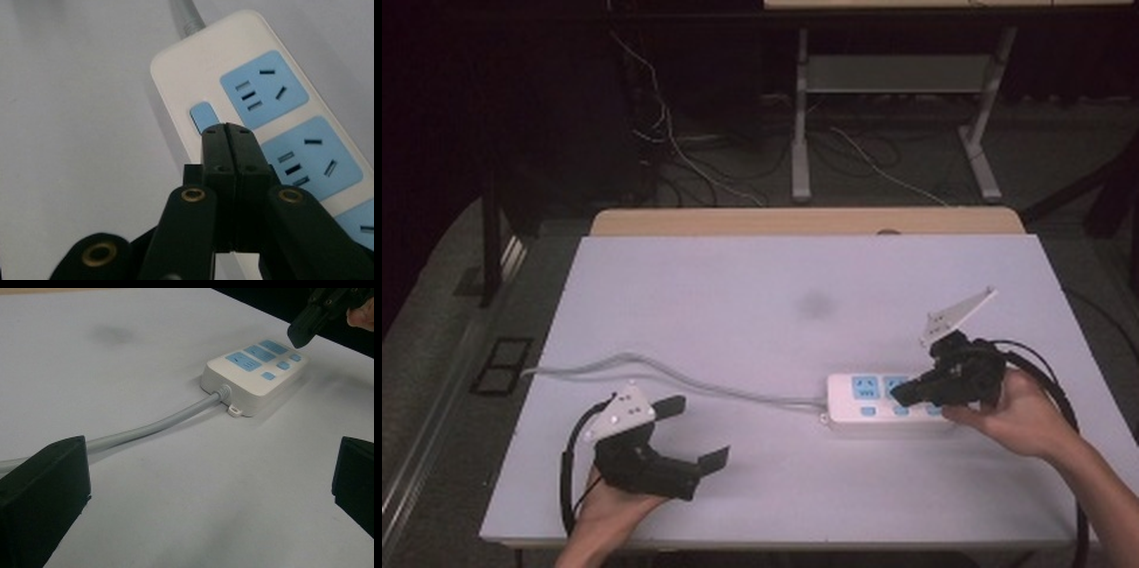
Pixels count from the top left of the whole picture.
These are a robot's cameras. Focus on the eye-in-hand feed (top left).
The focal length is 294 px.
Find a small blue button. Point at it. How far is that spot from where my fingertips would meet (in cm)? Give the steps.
Where the fingertips would meet: at (218, 142), depth ≈ 11.2 cm
Small blue button: at (202, 116), depth ≈ 15.0 cm
Forward = object depth − fingertip depth = 15.0 − 11.2 = 3.8 cm
Right of the fingertips ≈ -0.5 cm
Down from the fingertips ≈ -1.1 cm
Straight-line distance = √(forward² + right² + down²) = √(3.8² + (-0.5)² + (-1.1)²) = 4.0 cm
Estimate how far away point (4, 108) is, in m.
0.217
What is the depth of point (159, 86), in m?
0.161
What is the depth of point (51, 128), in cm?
20.2
